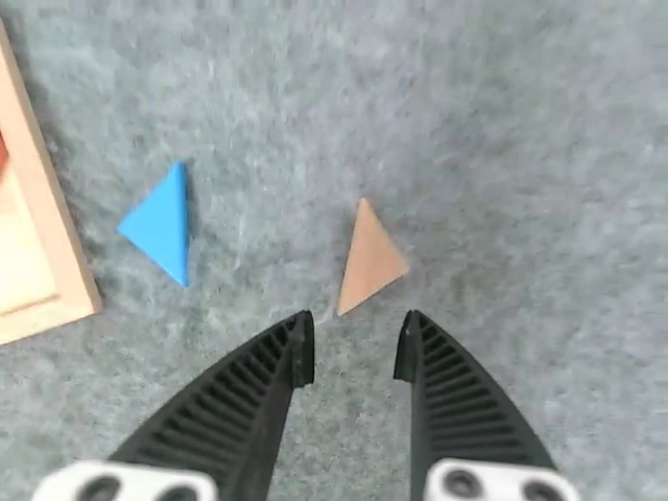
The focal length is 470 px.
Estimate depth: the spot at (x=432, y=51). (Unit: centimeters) 20.2
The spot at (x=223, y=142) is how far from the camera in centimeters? 19.1
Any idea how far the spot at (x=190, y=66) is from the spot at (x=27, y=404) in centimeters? 14.6
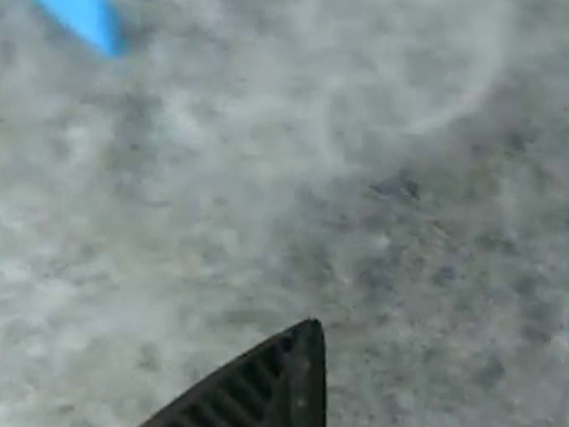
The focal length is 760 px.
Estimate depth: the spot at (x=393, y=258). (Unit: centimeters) 12.8
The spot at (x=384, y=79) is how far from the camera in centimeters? 12.3
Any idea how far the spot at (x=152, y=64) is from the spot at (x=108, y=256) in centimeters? 3.2
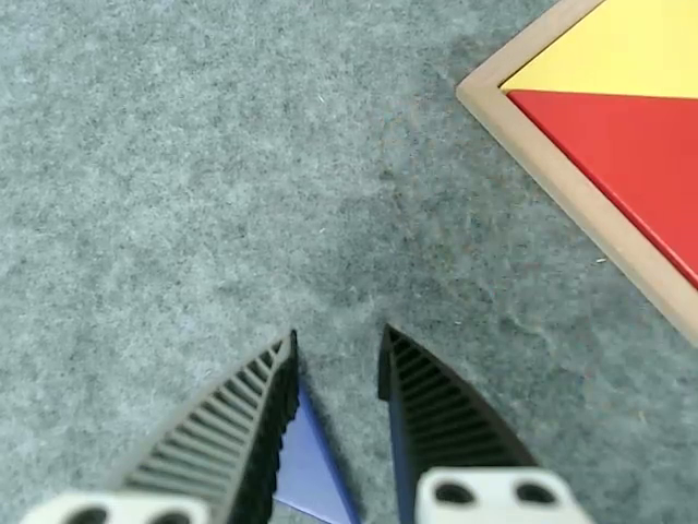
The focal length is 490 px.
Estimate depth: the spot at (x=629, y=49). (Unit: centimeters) 18.4
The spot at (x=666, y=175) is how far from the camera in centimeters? 17.3
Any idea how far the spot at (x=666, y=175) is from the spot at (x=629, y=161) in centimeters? 1.3
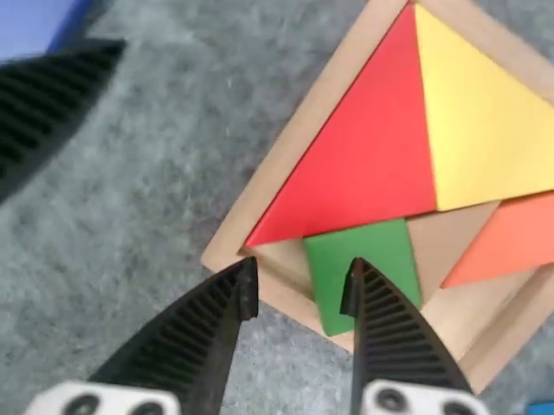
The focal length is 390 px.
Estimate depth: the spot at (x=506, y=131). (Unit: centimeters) 13.7
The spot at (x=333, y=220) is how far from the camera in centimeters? 14.1
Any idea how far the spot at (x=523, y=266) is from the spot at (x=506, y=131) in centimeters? 5.0
